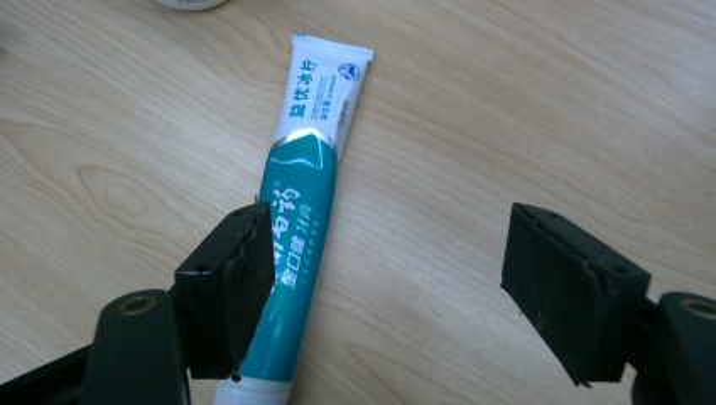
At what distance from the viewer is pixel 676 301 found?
64 millimetres

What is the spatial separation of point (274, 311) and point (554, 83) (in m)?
0.198

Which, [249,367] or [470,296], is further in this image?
[470,296]

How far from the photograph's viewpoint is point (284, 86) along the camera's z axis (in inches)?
8.20

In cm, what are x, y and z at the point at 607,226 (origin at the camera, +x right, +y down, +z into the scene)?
(12.8, 1.2, 18.6)

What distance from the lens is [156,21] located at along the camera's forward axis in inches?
8.71

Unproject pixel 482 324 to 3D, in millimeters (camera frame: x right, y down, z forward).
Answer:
(59, 57, 171)

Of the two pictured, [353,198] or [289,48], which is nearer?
[353,198]

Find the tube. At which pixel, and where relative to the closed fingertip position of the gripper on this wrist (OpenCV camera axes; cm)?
(304, 210), offset (-3.2, -0.5, 5.1)

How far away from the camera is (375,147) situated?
198 mm

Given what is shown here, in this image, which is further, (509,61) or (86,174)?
(509,61)

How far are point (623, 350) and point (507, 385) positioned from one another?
110 millimetres

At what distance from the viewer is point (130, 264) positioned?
176mm

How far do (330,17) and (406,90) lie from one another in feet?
0.224

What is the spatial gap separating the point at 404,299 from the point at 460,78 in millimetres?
130

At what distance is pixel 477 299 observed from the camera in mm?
174

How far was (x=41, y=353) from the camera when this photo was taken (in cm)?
16.3

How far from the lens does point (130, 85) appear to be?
207mm
